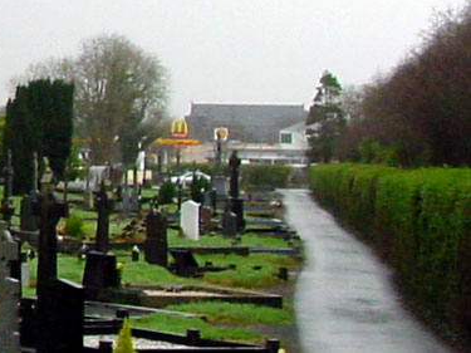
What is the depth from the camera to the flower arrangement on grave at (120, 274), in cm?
1914.1
